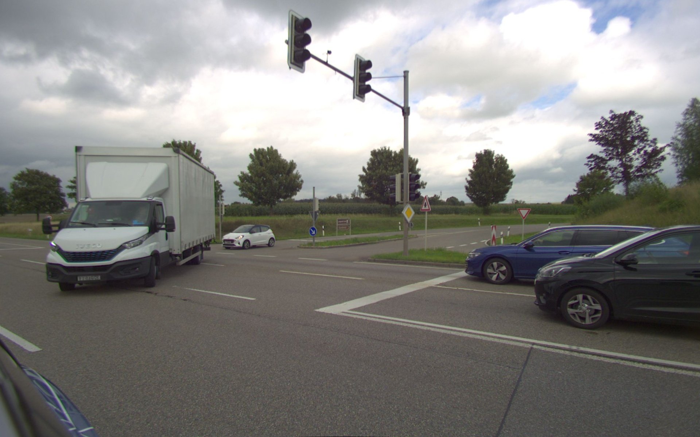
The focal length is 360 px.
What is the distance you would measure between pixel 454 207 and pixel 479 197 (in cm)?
1418

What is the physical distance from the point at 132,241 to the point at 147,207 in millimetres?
1984

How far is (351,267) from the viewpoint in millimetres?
12785

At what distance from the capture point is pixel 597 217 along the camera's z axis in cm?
2766

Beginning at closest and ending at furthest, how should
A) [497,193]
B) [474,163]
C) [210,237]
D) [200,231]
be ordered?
[200,231]
[210,237]
[497,193]
[474,163]

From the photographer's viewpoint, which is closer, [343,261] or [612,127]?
[343,261]

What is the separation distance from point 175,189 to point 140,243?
2.37 m

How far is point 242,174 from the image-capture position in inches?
1858

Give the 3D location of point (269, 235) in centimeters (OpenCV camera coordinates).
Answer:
(-500, 115, 2435)

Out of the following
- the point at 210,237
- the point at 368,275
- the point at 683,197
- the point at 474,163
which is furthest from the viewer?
the point at 474,163

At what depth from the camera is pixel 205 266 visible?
523 inches

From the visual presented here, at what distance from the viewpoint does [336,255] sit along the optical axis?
18.7 meters

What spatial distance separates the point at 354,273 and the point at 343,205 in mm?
54108

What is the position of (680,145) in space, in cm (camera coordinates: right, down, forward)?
(3162, -660, 3419)

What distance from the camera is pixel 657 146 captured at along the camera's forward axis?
29988 millimetres

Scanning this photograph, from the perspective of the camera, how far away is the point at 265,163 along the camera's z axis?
46.0m

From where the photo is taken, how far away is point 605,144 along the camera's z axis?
31125 millimetres

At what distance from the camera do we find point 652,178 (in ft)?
94.9

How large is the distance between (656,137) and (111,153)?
37.9 m

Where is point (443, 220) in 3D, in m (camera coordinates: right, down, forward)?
(14.01, 0.38, 51.25)

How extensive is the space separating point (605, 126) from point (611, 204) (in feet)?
25.0

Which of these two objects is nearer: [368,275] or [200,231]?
[368,275]

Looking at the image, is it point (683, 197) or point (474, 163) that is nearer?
point (683, 197)
